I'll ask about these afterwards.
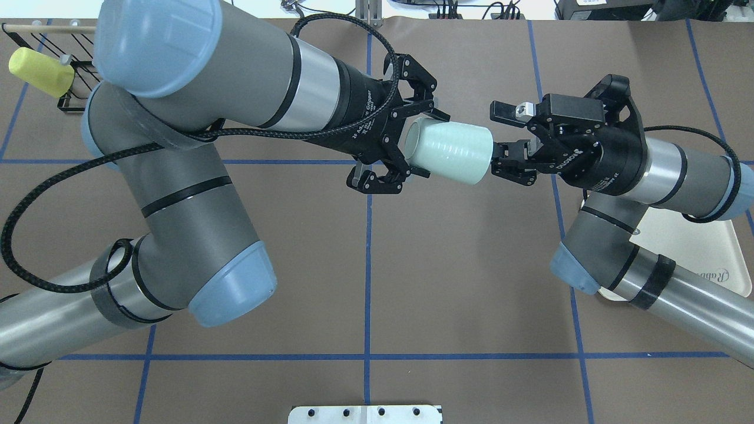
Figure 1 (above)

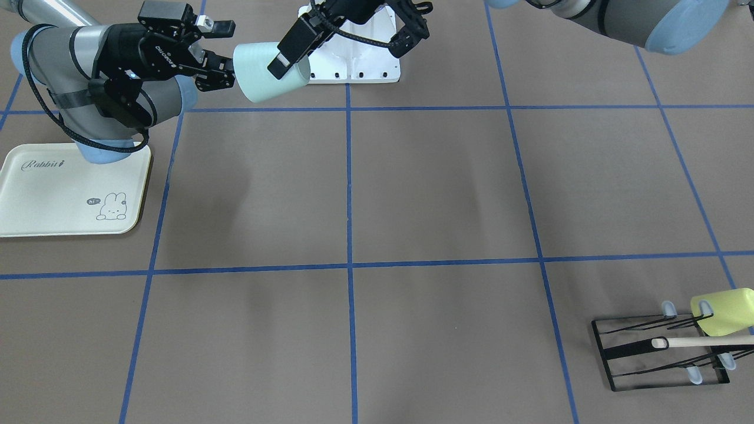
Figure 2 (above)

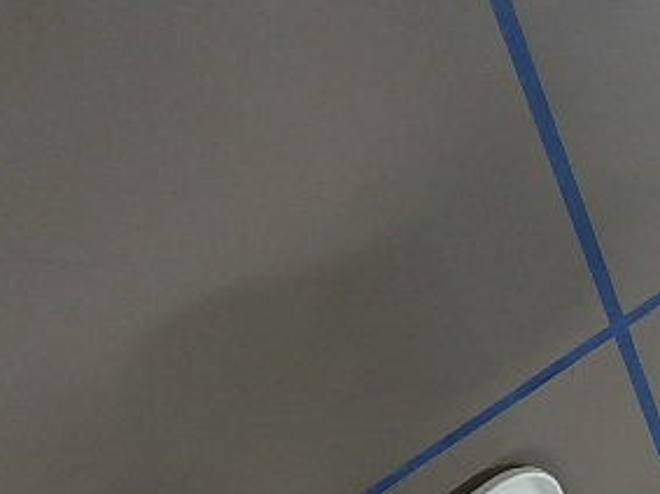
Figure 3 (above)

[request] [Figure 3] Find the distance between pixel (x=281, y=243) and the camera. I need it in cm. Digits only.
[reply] 52.2
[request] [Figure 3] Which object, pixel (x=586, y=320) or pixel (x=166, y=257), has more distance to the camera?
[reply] pixel (x=586, y=320)
